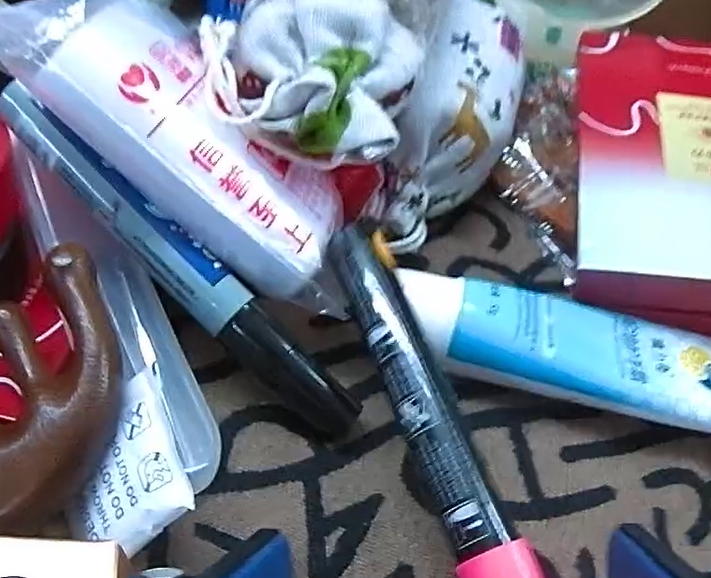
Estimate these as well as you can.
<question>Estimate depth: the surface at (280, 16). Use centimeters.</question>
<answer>The depth is 20.0 centimeters.</answer>
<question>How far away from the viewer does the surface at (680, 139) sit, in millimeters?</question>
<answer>Roughly 237 millimeters from the viewpoint.</answer>
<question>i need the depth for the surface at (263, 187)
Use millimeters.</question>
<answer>That's 189 millimeters.</answer>
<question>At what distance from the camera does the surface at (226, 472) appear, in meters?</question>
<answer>The surface at (226, 472) sits about 0.179 meters away.</answer>
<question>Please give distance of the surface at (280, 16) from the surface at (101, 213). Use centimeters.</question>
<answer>My estimate is 7.8 centimeters.</answer>
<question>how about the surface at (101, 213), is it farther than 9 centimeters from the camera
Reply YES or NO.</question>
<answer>YES</answer>
